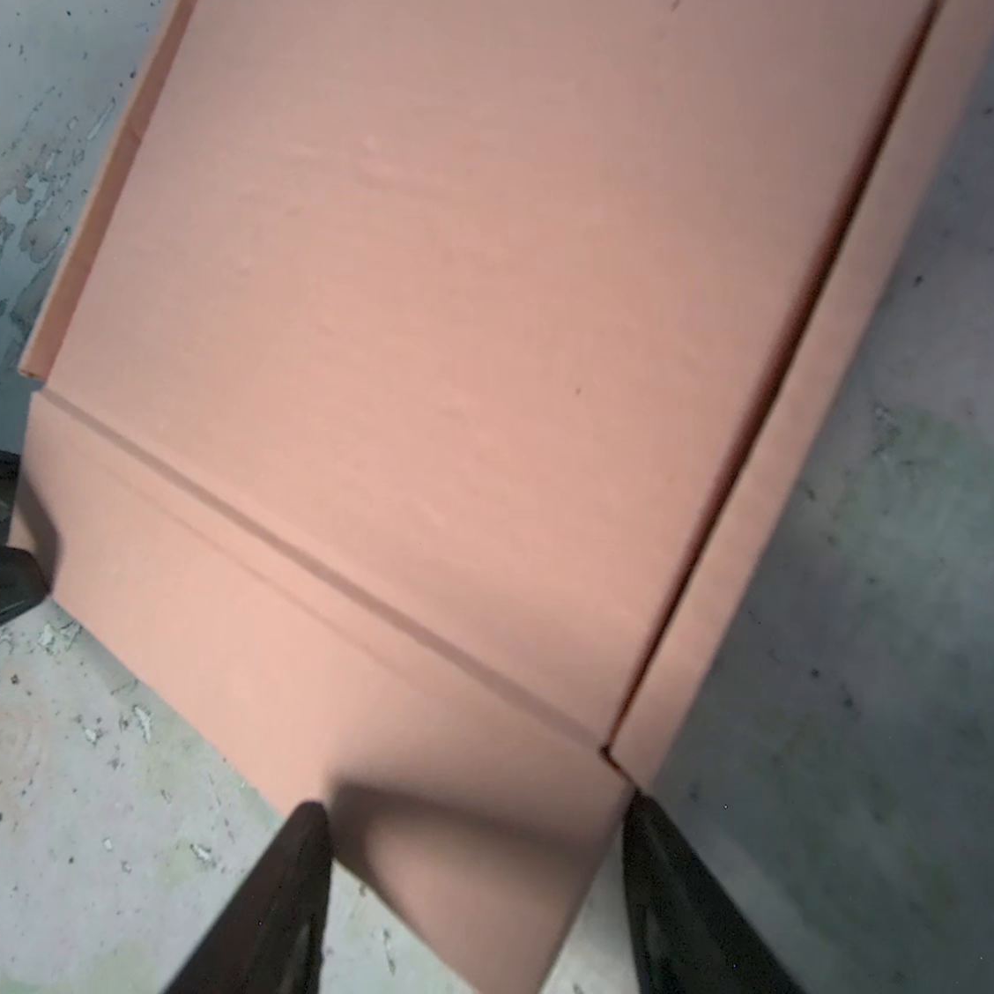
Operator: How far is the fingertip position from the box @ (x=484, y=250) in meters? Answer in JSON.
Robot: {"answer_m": 0.086}
